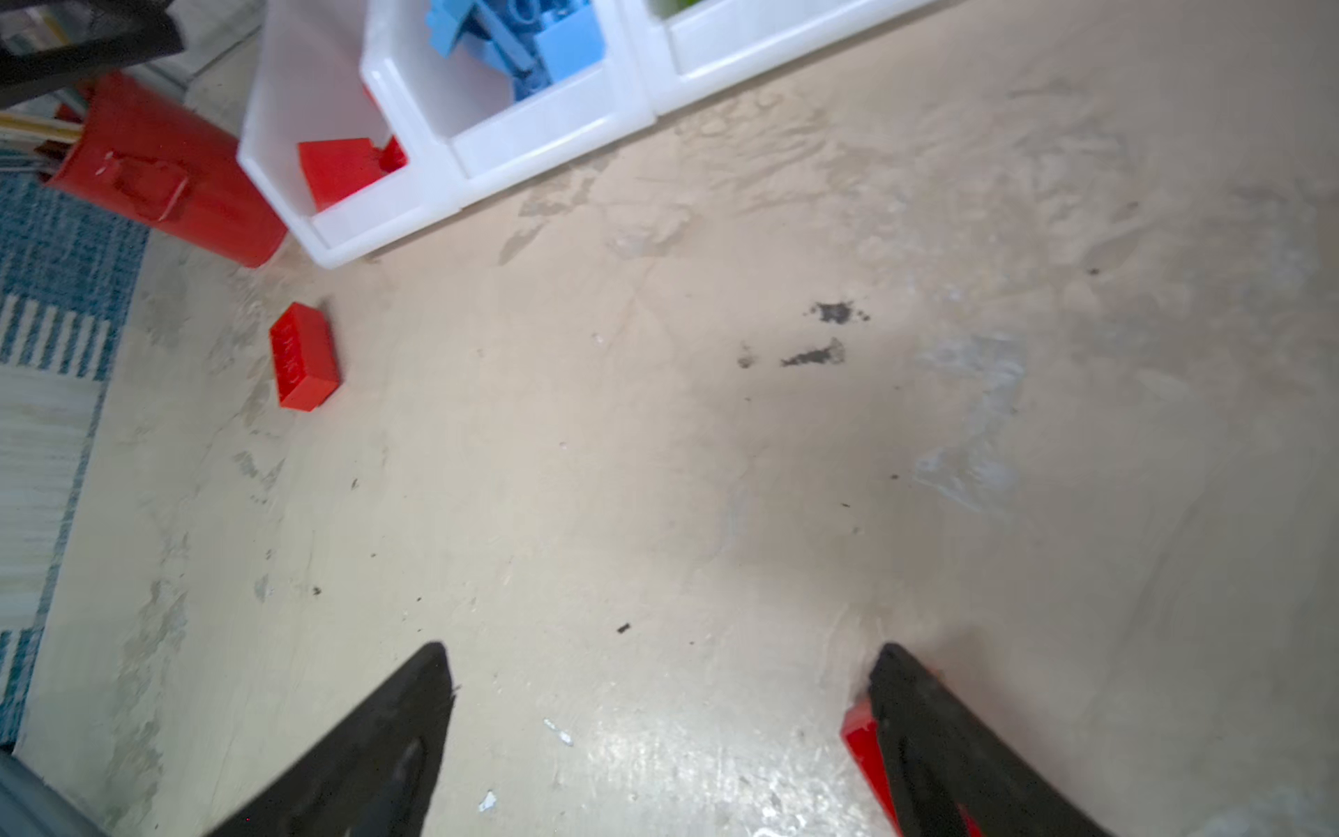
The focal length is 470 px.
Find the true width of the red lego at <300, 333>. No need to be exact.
Maybe 4 cm.
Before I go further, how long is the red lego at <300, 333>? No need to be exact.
Around 7 cm, longest side.
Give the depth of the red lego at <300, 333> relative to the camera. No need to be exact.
The red lego at <300, 333> sits about 31 cm away.
